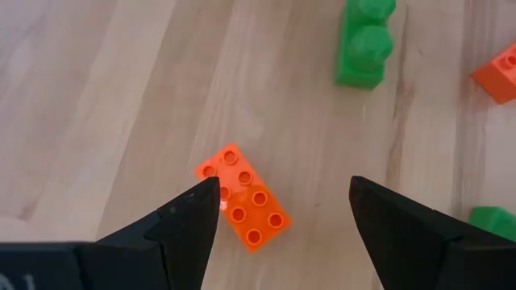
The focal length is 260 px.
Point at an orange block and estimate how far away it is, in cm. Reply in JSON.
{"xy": [243, 197], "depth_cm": 15.9}
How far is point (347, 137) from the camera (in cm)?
18.8
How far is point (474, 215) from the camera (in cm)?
17.2
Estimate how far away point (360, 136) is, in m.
0.189
